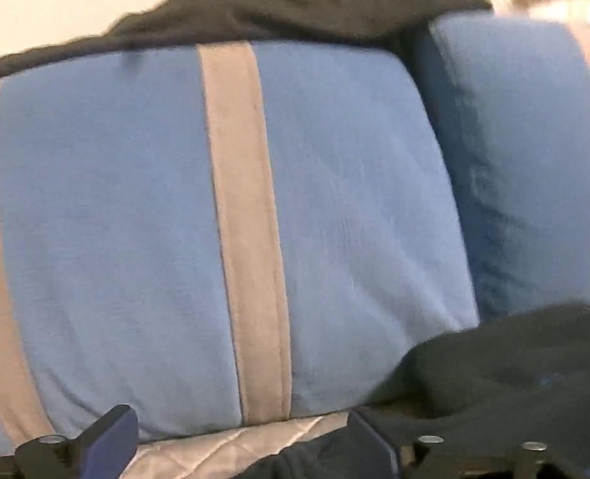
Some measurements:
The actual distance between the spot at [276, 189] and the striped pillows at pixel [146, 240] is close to 0.097 metres.
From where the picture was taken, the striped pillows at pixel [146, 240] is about 0.312 metres away.
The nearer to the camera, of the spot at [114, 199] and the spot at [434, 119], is the spot at [114, 199].
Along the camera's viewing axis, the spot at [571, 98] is 0.353 metres out.
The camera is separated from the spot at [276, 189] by 0.335 metres.
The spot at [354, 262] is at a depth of 0.341 metres.
